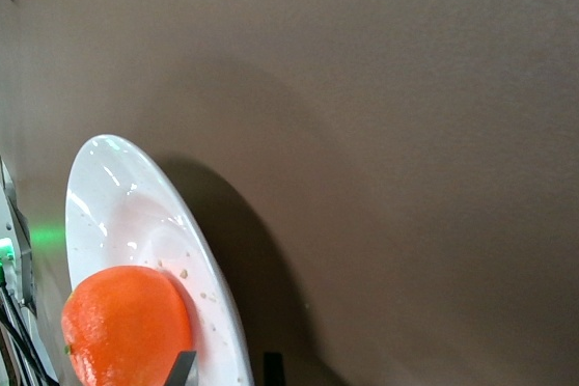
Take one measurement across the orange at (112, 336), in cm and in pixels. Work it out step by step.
Physical span ≈ 6.8 cm
Edges: (68, 353), (194, 305)
Span in pixels = √((194 - 68)² + (353 - 305)²) = 135 px
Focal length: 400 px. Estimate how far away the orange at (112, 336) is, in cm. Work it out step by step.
Distance from the camera = focal length · physical span / span in pixels = 400 · 6.8 / 135 = 20.1 cm
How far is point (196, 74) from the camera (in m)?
0.181
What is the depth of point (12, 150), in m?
0.567
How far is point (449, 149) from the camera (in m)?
0.101
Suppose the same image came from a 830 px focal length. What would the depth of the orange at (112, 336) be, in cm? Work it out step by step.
Distance from the camera = focal length · physical span / span in pixels = 830 · 6.8 / 135 = 41.8 cm
